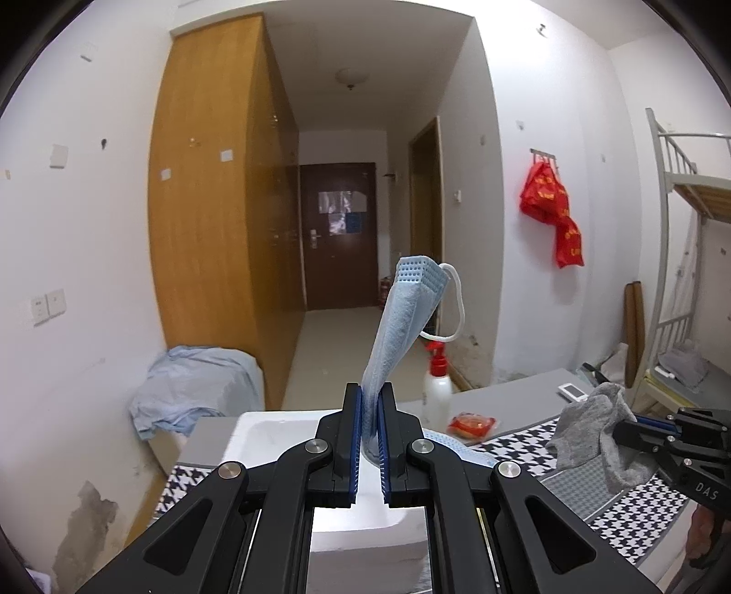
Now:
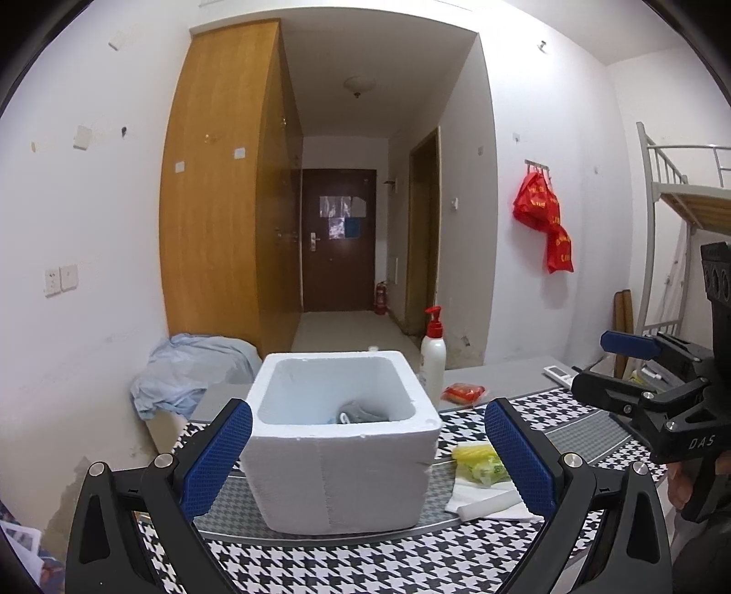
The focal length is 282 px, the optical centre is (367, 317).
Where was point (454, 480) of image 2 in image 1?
hidden
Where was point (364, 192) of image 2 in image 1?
[363, 186]
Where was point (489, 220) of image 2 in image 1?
[495, 214]
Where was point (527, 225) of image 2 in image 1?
[535, 218]
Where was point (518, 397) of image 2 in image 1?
[531, 426]
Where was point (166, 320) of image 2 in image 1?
[163, 333]
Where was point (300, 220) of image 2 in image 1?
[299, 217]
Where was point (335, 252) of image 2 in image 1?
[336, 248]
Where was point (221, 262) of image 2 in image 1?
[214, 271]
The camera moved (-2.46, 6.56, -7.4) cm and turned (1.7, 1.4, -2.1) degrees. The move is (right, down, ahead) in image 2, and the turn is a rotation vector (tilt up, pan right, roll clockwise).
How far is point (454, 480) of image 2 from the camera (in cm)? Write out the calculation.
In image 1: hidden, so can't triangulate
Depth ~ 33.3 cm
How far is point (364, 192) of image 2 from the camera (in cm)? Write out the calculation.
In image 1: (363, 186)
Lens distortion: too large to triangulate
Depth ~ 365.4 cm
